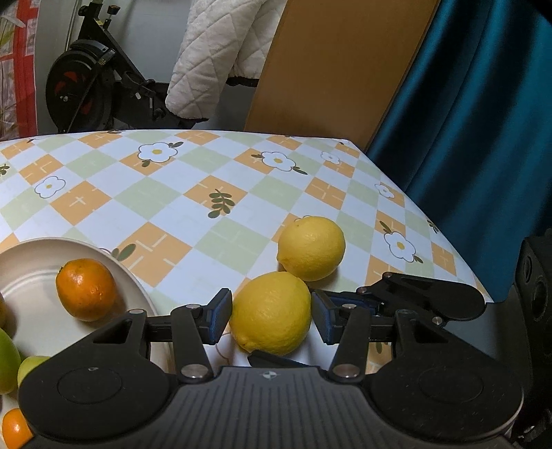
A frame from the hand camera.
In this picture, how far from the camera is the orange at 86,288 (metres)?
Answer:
roughly 0.128 metres
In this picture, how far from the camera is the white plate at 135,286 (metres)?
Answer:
roughly 0.159 metres
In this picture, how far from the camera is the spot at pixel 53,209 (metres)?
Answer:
roughly 0.200 metres
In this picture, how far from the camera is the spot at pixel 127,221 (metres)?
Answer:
roughly 0.226 metres
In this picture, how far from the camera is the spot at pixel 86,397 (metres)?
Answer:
roughly 0.040 metres
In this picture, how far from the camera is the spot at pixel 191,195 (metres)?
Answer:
roughly 0.279 metres
